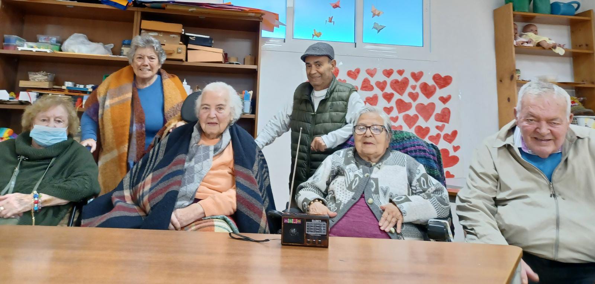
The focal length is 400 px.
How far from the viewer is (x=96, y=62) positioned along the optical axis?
347 centimetres

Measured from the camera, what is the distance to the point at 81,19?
358cm

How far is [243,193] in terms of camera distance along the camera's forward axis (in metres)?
1.90

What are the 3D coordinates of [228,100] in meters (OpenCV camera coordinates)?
(-0.36, -0.22, 2.09)

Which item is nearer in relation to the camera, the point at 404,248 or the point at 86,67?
the point at 404,248

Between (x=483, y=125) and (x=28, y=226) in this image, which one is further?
(x=483, y=125)

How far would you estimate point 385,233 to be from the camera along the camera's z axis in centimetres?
178

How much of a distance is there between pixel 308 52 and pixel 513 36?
2.64 metres

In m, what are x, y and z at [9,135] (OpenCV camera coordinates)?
(-2.26, -0.05, 3.10)

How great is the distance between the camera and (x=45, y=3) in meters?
3.25

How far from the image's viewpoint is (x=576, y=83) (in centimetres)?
405

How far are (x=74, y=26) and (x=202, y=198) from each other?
2633 mm

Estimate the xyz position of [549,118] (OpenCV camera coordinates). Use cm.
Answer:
(105, -10, 166)

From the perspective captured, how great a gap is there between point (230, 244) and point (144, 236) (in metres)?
0.27

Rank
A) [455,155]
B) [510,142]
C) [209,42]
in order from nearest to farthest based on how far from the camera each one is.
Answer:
[510,142] → [209,42] → [455,155]

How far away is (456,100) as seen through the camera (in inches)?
161

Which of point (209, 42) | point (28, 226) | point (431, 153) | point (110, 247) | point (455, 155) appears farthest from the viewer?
point (455, 155)

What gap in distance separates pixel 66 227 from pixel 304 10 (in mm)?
3252

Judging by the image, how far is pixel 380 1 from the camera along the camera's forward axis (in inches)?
163

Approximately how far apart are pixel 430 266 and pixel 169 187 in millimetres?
1270

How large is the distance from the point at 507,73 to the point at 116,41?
12.6 feet

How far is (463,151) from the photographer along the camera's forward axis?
406 cm

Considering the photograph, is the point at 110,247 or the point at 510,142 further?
the point at 510,142
